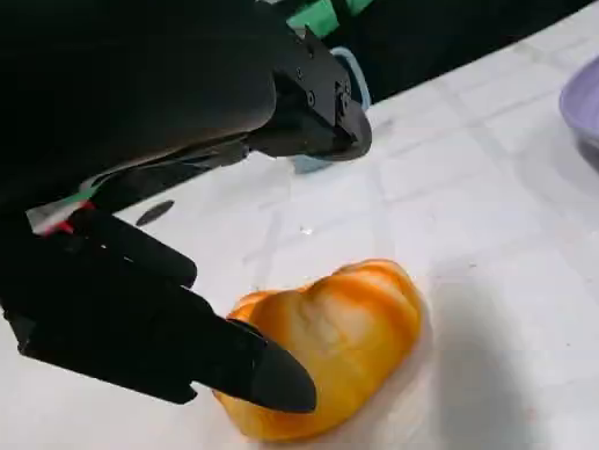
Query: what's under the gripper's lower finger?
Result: the bread-like thing
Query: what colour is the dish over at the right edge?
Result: the dish at the right edge is light purple.
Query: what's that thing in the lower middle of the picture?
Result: it looks like a golden-brown bread roll or pastry, maybe a toy one.
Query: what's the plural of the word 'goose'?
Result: geese
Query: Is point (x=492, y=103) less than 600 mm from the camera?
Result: Yes.
